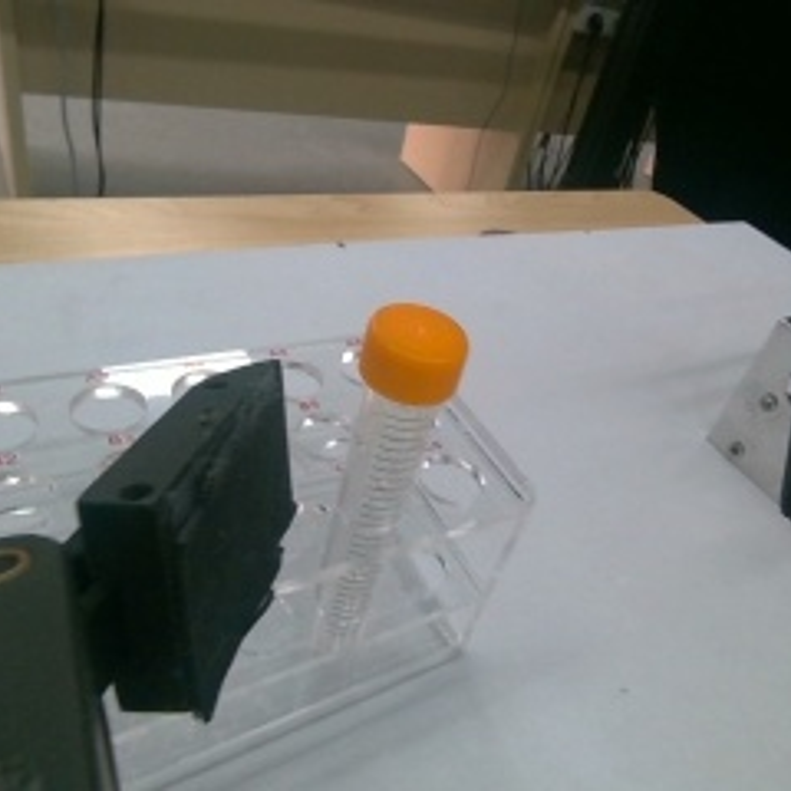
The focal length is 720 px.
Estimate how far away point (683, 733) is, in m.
0.227
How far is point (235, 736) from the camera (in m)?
0.191
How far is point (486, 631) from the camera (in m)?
0.237
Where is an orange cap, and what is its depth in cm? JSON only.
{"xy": [413, 341], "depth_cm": 13.9}
